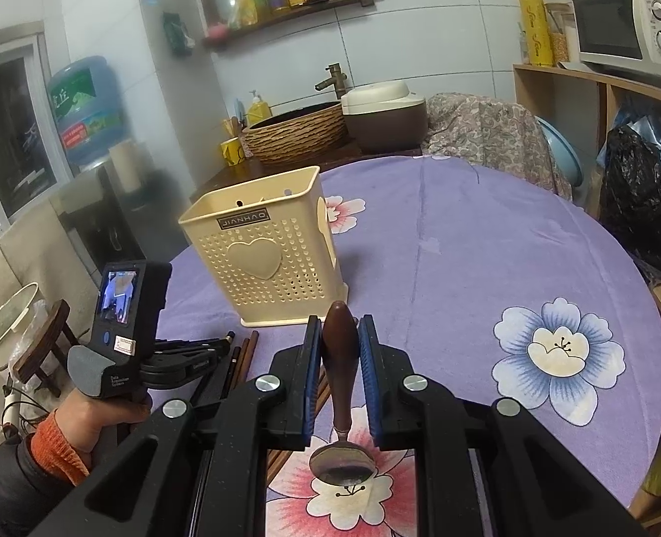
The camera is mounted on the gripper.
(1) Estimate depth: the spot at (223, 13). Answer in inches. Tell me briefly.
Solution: 36.5 inches from the camera.
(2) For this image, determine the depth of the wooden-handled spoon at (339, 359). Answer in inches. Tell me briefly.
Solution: Estimated at 4.6 inches.
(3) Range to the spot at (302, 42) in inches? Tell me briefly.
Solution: Maybe 38.8 inches.
